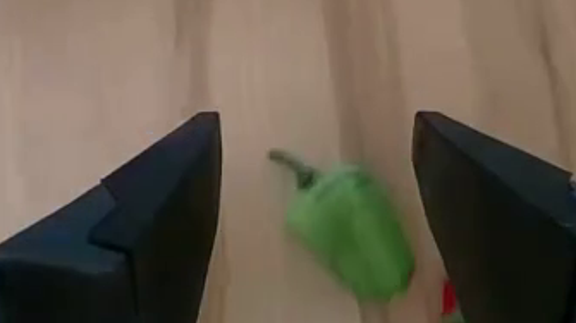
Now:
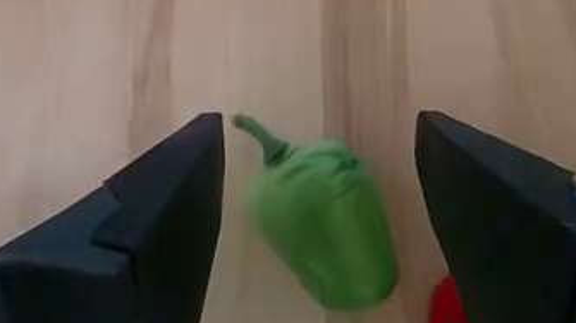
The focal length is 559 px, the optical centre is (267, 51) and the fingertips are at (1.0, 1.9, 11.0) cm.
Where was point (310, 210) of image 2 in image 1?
[337, 221]
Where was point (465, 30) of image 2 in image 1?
[446, 57]
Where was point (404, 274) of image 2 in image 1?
[419, 266]
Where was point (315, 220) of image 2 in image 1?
[342, 230]
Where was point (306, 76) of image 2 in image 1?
[322, 110]
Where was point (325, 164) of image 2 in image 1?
[346, 183]
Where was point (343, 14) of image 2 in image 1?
[345, 53]
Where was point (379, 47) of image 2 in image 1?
[378, 78]
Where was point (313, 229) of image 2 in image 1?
[342, 237]
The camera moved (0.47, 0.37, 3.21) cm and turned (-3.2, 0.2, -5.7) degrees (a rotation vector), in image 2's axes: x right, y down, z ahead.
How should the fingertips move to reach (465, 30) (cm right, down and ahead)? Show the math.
Same point in image 1: (446, 57)
Lens distortion: small
With the camera's turn undone = (446, 57) rotated by (3.2, -0.2, 5.7) degrees = (444, 43)
Parallax in x = 444 - 465 = -21 px
Pixels from centre = 444 - 267 = 177 px
Depth = (focal length * move right - pixels from centre * move ahead) / parallax = (559 * 0.47 - 177 * 3.21) / (-21) = (262.73 - 568.17) / (-21) = -305.44 / (-21) = 14.5 cm
Right of the camera = (x - centre x) * depth / focal length = (465 - 267) * 14.5 / 559 = 5.1 cm
Down from the camera = (y - centre y) * depth / focal length = (30 - 51) * 14.5 / 559 = -0.5 cm
From the fingertips = (right, down, depth) - fingertips = (5.1, -0.5, 14.5) - (1.0, 1.9, 11.0) = (4.1, -2.4, 3.5) cm
Between the fingers? no
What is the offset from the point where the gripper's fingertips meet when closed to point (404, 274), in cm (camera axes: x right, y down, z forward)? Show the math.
Same point in image 1: (419, 266)
Lens distortion: small
With the camera's turn undone = (419, 266) rotated by (3.2, -0.2, 5.7) degrees = (394, 244)
Parallax in y = 244 - 274 = -30 px
Pixels from centre = 244 - 51 = 193 px
Depth = (focal length * move down - pixels from centre * move ahead) / parallax = (559 * 0.37 - 193 * 3.21) / (-30) = (206.83 - 619.53) / (-30) = -412.7 / (-30) = 13.8 cm
Right of the camera = (x - centre x) * depth / focal length = (404 - 267) * 13.8 / 559 = 3.4 cm
Down from the camera = (y - centre y) * depth / focal length = (274 - 51) * 13.8 / 559 = 5.5 cm
From the fingertips = (right, down, depth) - fingertips = (3.4, 5.5, 13.8) - (1.0, 1.9, 11.0) = (2.4, 3.6, 2.8) cm
Between the fingers? no
